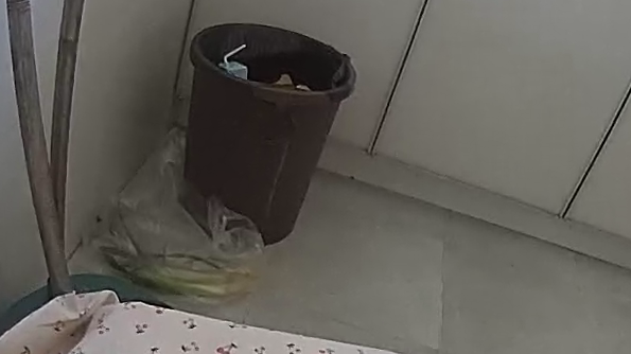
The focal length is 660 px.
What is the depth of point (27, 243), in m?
0.712
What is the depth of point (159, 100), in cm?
106.9
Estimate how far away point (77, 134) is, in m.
0.791
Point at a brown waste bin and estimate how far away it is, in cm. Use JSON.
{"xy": [255, 134], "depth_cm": 91.4}
